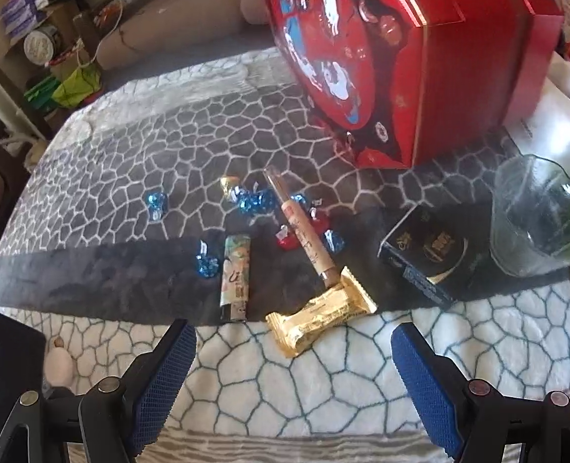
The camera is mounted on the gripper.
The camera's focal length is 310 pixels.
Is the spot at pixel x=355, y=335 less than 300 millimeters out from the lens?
yes
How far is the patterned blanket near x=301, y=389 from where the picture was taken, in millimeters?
207 millimeters
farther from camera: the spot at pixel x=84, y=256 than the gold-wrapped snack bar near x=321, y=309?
yes
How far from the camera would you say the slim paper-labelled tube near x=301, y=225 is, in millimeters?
255 millimeters
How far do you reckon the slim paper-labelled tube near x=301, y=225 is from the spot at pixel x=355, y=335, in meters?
0.099 meters
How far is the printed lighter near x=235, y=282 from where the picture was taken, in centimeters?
25.3 centimeters
